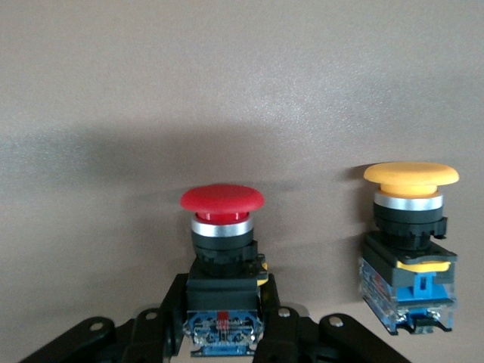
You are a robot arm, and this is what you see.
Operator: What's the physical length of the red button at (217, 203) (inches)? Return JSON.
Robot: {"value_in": 1.5}
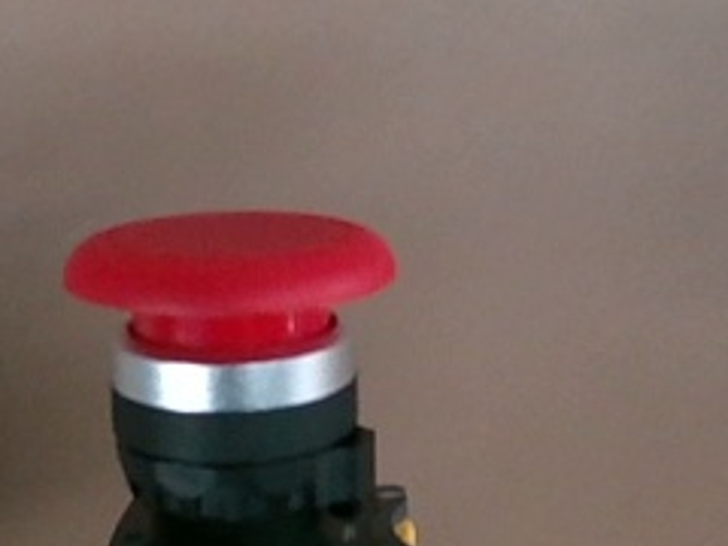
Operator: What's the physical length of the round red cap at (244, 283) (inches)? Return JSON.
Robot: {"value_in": 1.4}
